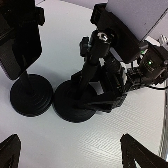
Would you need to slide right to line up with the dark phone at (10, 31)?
no
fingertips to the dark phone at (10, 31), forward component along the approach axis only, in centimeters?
6.5 centimeters
